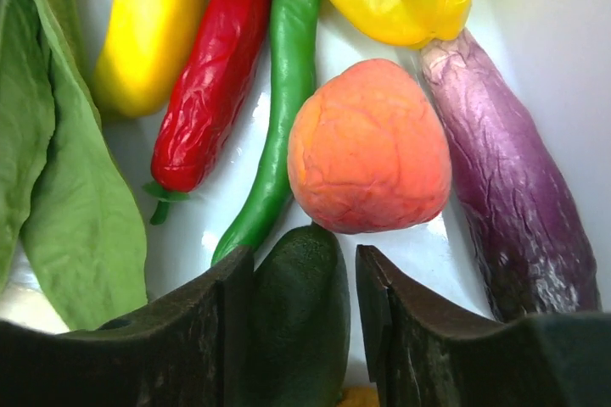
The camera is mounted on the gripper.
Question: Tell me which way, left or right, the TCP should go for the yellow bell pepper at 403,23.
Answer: Right!

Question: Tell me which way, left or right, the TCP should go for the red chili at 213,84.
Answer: Left!

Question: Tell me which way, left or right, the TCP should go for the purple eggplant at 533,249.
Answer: Right!

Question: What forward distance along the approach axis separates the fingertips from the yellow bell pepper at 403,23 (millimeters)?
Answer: About 54 millimeters along the axis.

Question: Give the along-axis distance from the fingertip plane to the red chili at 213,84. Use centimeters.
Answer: Close to 5.4 centimeters.

